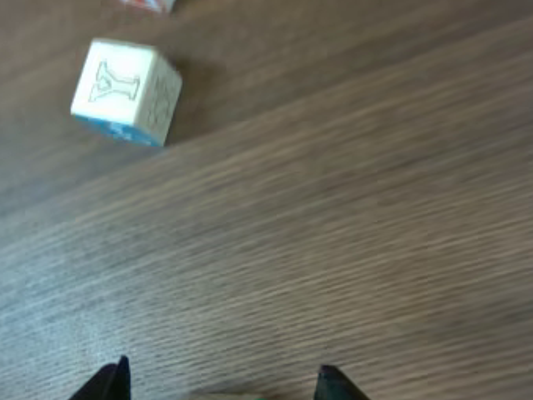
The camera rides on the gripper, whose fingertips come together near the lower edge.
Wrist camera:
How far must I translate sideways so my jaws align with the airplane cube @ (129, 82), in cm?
left by 3.5 centimetres
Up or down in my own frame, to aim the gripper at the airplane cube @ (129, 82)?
up
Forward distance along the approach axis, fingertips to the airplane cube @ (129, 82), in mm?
121 millimetres
